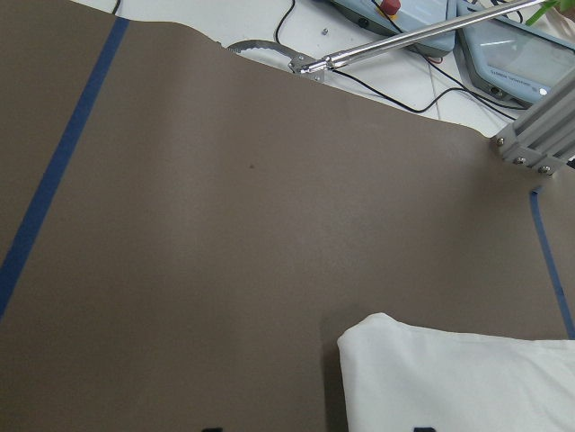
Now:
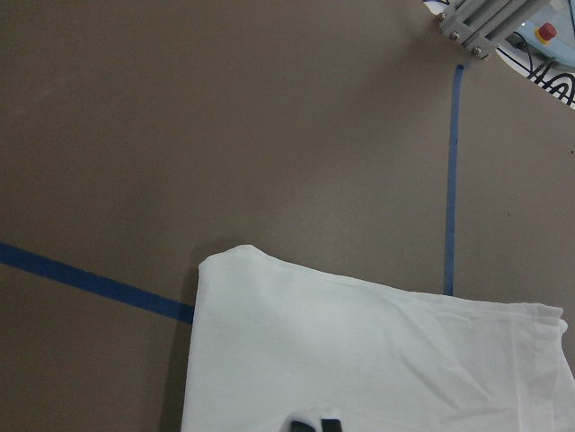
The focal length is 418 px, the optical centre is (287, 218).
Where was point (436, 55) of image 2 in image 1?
[506, 187]
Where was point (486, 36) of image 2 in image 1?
[554, 155]
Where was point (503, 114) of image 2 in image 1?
out of view
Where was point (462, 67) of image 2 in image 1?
[534, 191]
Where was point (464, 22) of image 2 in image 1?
[529, 146]
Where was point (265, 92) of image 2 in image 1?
[358, 318]
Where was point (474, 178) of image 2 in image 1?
out of view
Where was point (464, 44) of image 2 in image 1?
[530, 166]
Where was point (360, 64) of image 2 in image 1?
[440, 232]
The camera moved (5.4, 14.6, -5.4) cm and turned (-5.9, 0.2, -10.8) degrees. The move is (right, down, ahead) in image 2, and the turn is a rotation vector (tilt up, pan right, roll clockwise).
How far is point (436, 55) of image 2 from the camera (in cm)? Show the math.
Same point in image 1: (506, 187)
Lens distortion: small
With the camera's turn undone = (506, 187) rotated by (5.9, -0.2, 10.8) degrees = (512, 186)
Parallax in y = 186 − 55 = 131 px
Pixels from centre = 186 − 218 = -32 px
Depth = (focal length × move down − pixels from centre × move ahead) ÷ parallax = (418 × 14.6 − (-32) × (-5.4)) ÷ 131 = (6102.8 − 172.8) ÷ 131 = 5930 ÷ 131 = 45.3 cm
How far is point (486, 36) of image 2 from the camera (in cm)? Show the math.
Same point in image 1: (554, 155)
Lens distortion: small
With the camera's turn undone = (554, 155) rotated by (5.9, -0.2, 10.8) degrees = (567, 163)
Parallax in y = 163 − 36 = 127 px
Pixels from centre = 163 − 218 = -55 px
Depth = (focal length × move down − pixels from centre × move ahead) ÷ parallax = (418 × 14.6 − (-55) × (-5.4)) ÷ 127 = (6102.8 − 297) ÷ 127 = 5805.8 ÷ 127 = 45.7 cm
